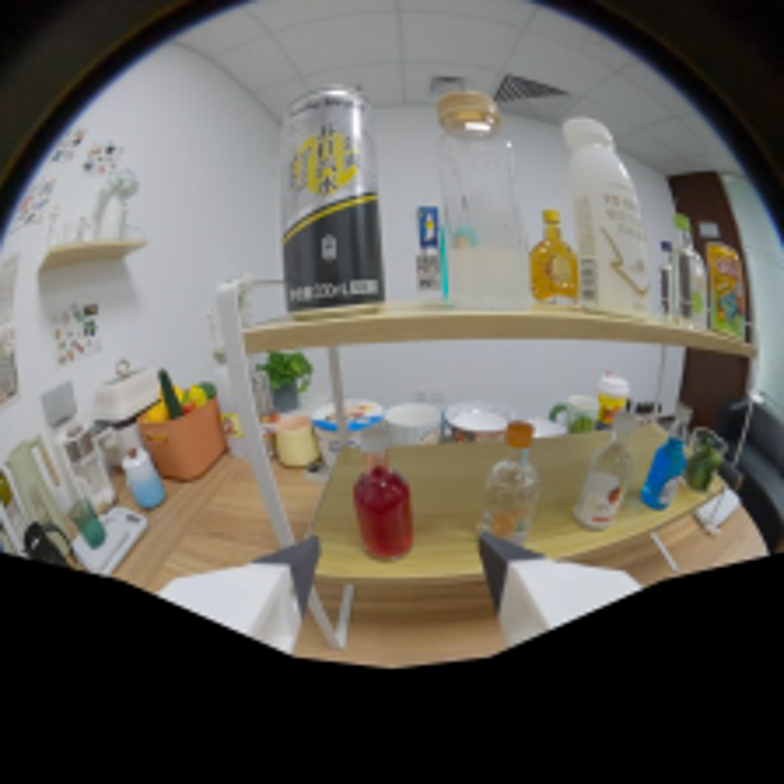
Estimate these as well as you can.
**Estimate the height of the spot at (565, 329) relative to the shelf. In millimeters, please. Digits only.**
163

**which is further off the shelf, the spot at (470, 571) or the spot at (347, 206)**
spot at (347, 206)

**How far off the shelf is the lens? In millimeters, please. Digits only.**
179

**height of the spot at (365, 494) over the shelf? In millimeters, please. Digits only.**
61

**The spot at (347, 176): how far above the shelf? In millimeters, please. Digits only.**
242

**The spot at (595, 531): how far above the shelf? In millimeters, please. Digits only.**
0

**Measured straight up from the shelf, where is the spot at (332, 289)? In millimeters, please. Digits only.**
183

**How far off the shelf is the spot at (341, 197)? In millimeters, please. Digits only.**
230

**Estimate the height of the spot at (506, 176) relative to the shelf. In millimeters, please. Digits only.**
245

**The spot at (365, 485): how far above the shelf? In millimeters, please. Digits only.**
65

